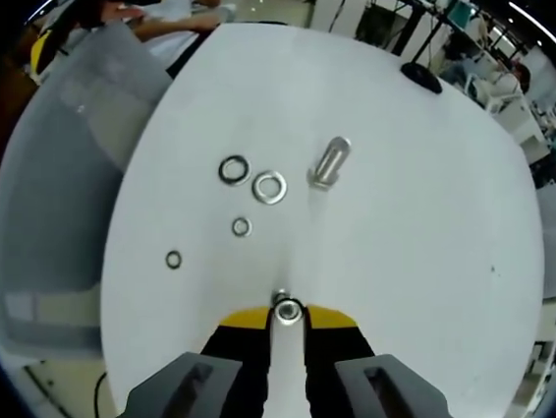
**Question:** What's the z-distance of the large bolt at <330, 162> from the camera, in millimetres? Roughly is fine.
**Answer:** It's about 176 mm away.

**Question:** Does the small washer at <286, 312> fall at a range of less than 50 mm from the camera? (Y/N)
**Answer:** N

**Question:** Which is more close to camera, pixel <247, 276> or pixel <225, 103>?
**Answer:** The nearer one is pixel <247, 276>.

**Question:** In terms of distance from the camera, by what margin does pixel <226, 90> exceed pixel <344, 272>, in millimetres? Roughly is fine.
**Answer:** 61 mm behind.

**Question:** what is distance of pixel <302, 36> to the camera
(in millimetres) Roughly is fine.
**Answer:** 318 mm from the camera.

